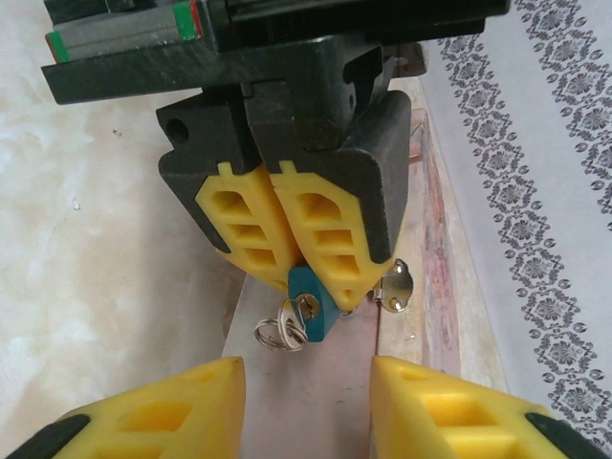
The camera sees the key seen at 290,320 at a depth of 4.7 inches.
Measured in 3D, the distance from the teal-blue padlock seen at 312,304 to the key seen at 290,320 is 0.4 inches.
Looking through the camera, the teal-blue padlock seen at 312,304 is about 4.6 inches away.
